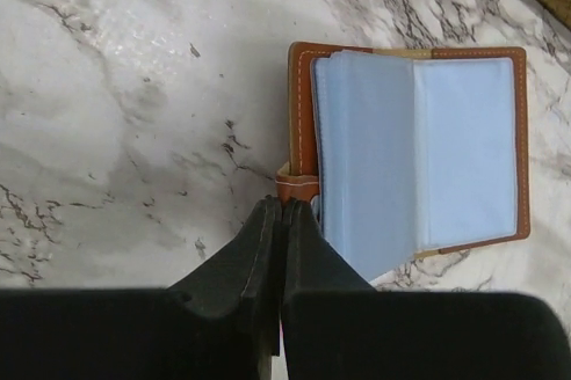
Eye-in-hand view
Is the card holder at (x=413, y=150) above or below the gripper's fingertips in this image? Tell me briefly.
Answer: In the image, the card holder at (x=413, y=150) is above the gripper's fingertips.
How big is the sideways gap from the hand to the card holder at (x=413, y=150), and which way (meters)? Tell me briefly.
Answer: To be in line with the card holder at (x=413, y=150), the fingertips should slide 0.051m right.
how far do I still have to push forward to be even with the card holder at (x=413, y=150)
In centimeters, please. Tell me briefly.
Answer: The approach depth from the fingertips to the card holder at (x=413, y=150) is about 4.1cm.
